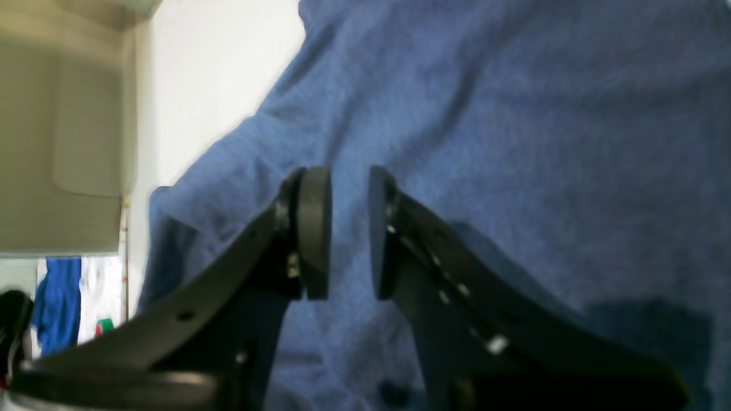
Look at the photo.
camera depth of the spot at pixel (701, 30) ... 4.7 in.
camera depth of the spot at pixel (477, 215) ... 6.7 in.
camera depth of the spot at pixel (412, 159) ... 7.8 in.
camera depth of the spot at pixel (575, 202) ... 5.7 in.
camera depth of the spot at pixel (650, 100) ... 5.1 in.
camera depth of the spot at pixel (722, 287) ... 4.5 in.
